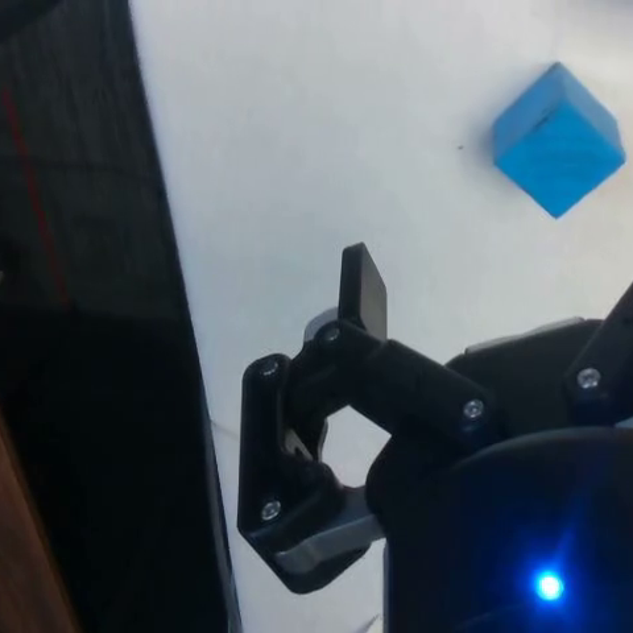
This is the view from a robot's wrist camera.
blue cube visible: Yes
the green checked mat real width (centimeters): Not in this picture
